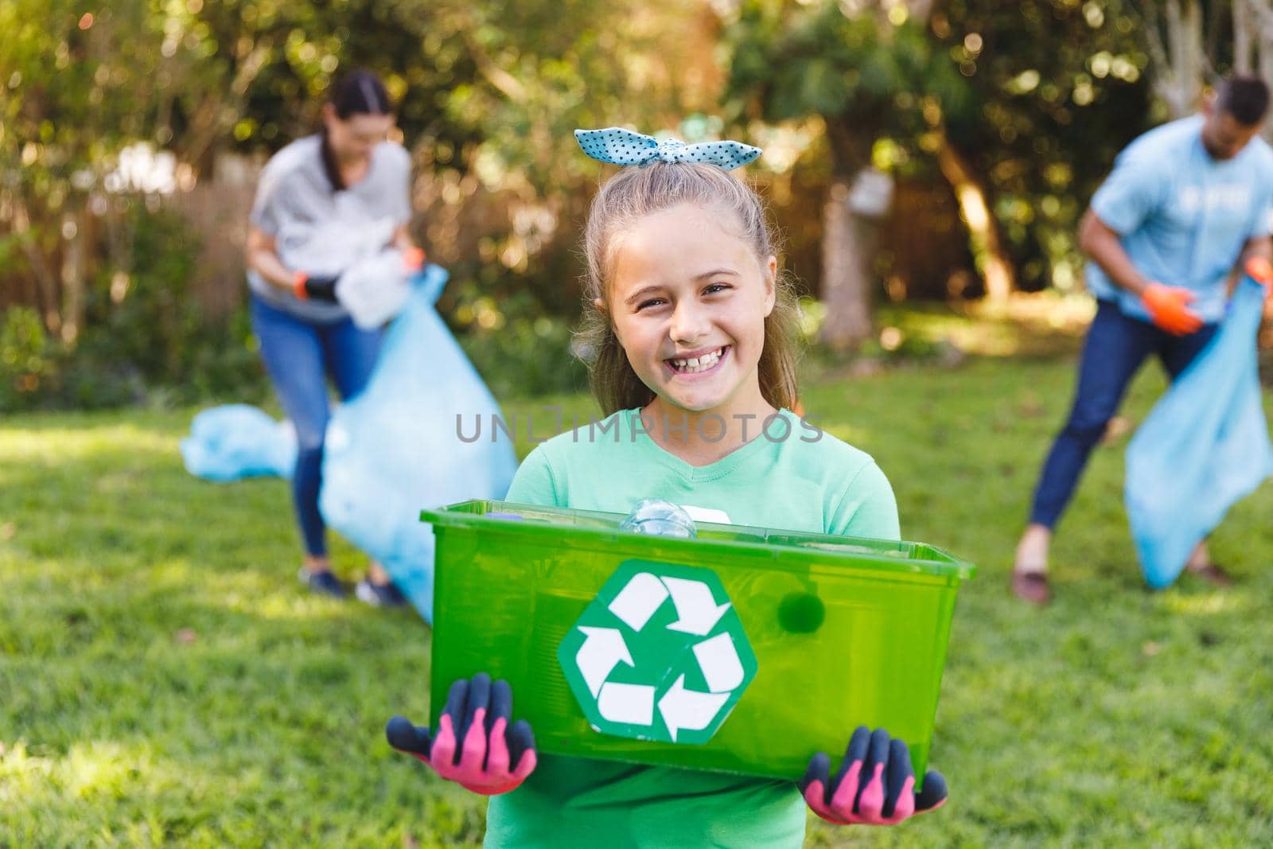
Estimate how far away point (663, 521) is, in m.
1.140
